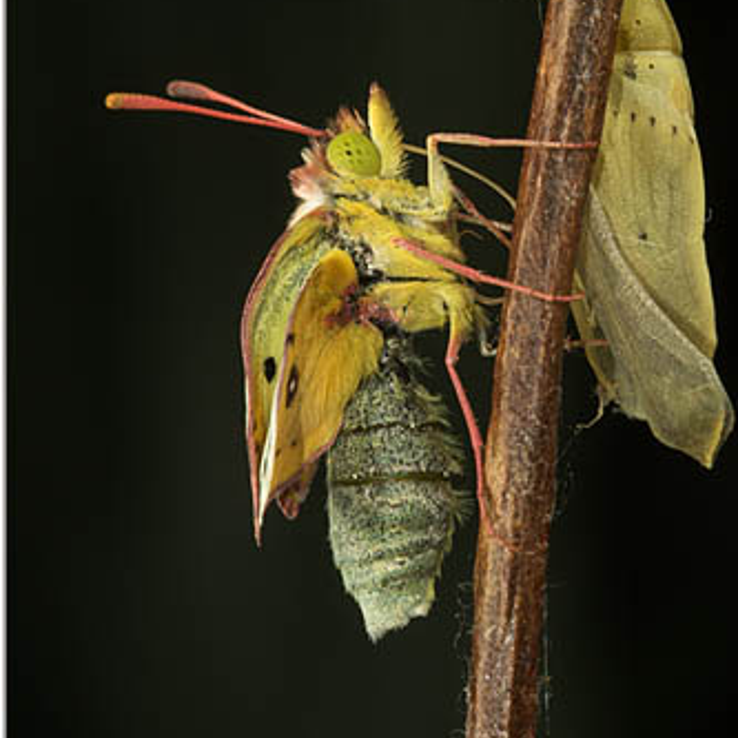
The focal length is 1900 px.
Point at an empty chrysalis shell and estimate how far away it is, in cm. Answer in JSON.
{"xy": [652, 240], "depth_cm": 7.9}
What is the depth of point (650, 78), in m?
0.077
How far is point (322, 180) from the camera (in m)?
0.084
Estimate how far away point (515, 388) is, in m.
0.070
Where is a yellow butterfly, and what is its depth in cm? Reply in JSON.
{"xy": [355, 340], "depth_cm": 8.3}
